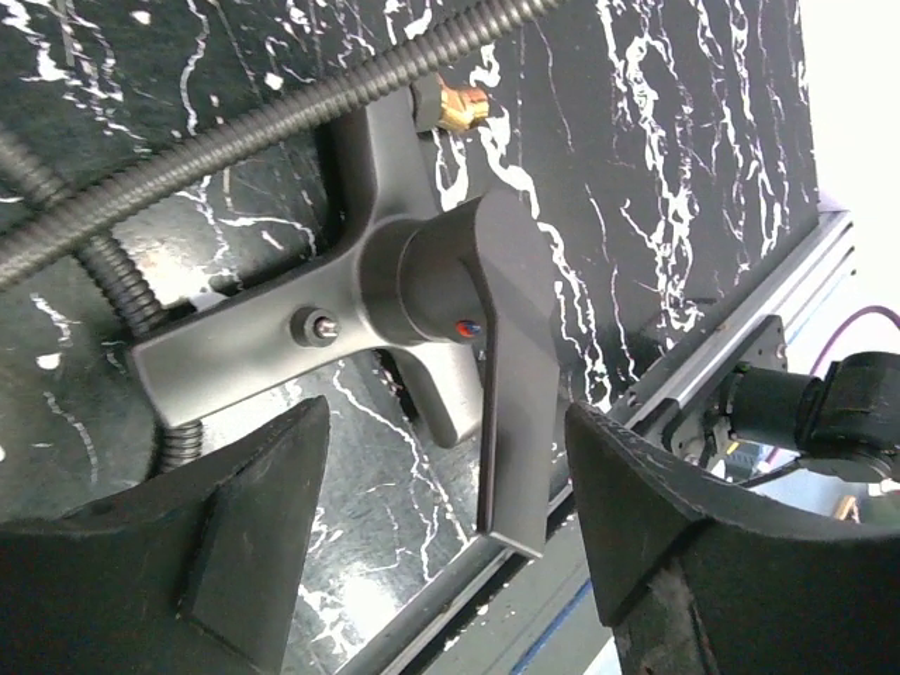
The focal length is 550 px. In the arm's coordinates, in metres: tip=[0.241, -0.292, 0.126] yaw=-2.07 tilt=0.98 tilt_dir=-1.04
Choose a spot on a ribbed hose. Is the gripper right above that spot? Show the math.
Ribbed hose: at (42, 239)
Going straight down, the gripper lands at: (318, 377)
Error right in the image ≈ -0.086 m
Error up in the image ≈ 0.047 m
Image right, in the arm's axes = (cos(yaw), sin(yaw)) = (cos(-2.07), sin(-2.07)) = (-0.479, -0.878)
Image up, in the arm's axes = (-sin(yaw), cos(yaw)) = (0.878, -0.479)
Move = error right × image right + error up × image up = -0.086 × (-0.479, -0.878) + 0.047 × (0.878, -0.479) = (0.082, 0.053) m
Target = tip + move = (0.241, -0.292) + (0.082, 0.053) = (0.323, -0.239) m
Distance to move = √(0.082² + 0.053²) = 0.098 m
Lined up (within 0.02 m)? 0.098 ≥ 0.02, so no
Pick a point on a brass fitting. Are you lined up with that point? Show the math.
Brass fitting: at (464, 106)
Going straight down, the gripper lands at: (318, 377)
Error right in the image ≈ 0.074 m
Error up in the image ≈ 0.120 m
Image right, in the arm's axes = (cos(yaw), sin(yaw)) = (cos(-2.07), sin(-2.07)) = (-0.479, -0.878)
Image up, in the arm's axes = (-sin(yaw), cos(yaw)) = (0.878, -0.479)
Move = error right × image right + error up × image up = 0.074 × (-0.479, -0.878) + 0.120 × (0.878, -0.479) = (0.070, -0.122) m
Target = tip + move = (0.241, -0.292) + (0.070, -0.122) = (0.311, -0.414) m
Distance to move = √(0.070² + (-0.122)²) = 0.141 m
Lined up (within 0.02 m)? 0.141 ≥ 0.02, so no
